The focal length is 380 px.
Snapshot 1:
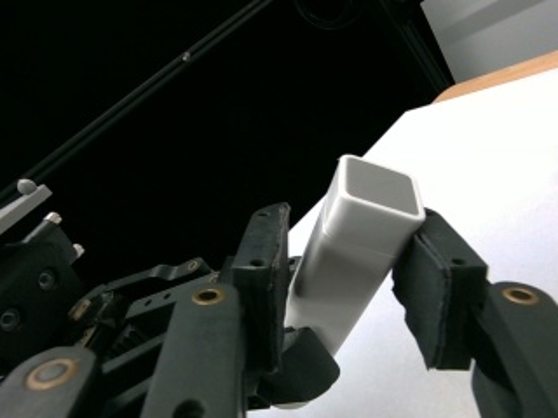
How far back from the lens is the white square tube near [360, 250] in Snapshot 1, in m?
0.089 meters
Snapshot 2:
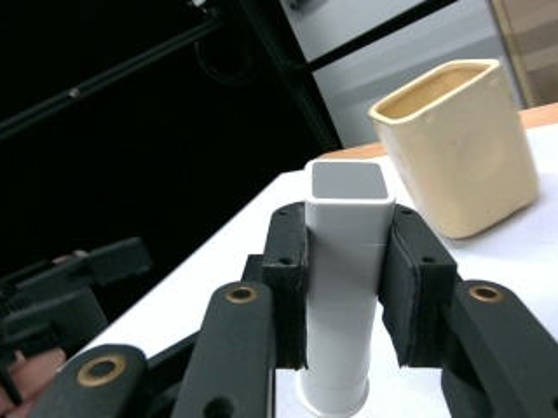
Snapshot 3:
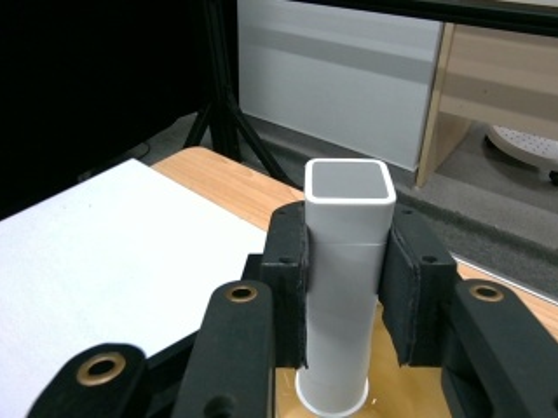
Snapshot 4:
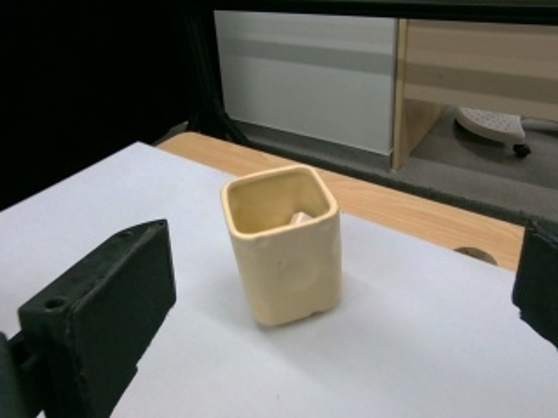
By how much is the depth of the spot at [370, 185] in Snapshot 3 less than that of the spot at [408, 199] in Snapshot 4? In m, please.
0.375 meters
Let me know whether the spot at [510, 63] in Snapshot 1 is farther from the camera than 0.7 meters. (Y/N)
Y
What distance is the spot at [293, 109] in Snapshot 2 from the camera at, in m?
1.590 meters
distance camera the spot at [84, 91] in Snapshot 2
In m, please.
1.216 meters
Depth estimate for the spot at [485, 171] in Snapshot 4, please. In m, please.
1.519 meters
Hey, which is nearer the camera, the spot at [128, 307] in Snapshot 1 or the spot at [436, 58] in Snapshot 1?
the spot at [128, 307] in Snapshot 1
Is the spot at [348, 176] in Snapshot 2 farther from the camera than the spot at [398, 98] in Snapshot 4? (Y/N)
N
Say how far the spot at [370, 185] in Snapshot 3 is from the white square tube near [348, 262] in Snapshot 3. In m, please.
0.021 meters
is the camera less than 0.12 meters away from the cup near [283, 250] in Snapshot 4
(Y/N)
N
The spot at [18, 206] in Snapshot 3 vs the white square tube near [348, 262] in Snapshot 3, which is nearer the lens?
the white square tube near [348, 262] in Snapshot 3
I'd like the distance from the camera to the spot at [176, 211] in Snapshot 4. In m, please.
0.484 meters
